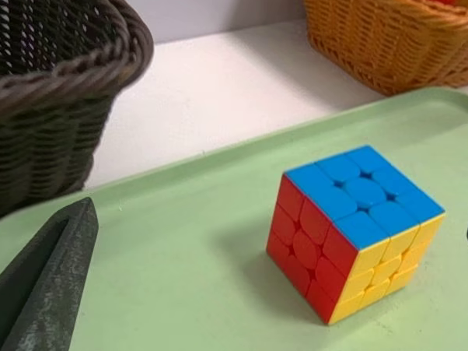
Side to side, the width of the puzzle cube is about eight centimetres.
